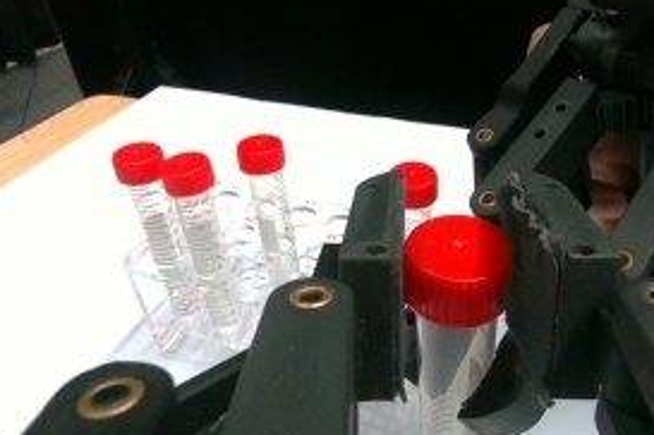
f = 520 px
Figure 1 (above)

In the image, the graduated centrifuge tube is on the right.
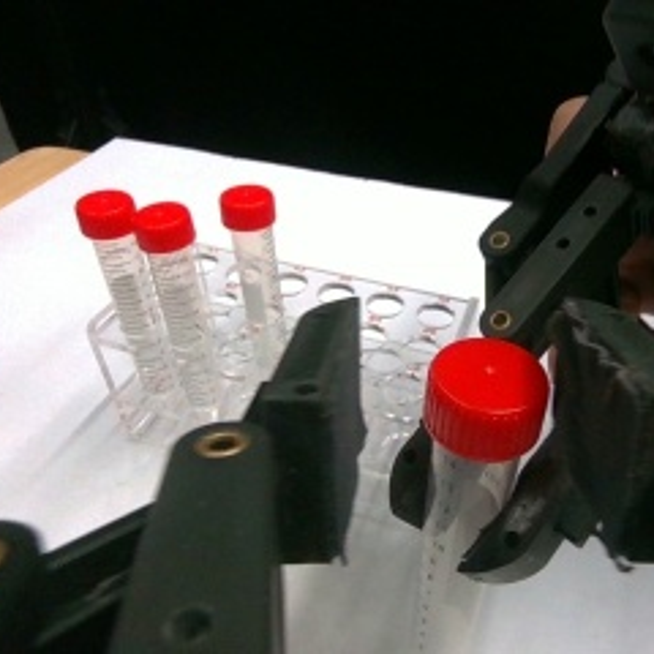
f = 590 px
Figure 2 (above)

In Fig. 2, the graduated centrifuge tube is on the left.
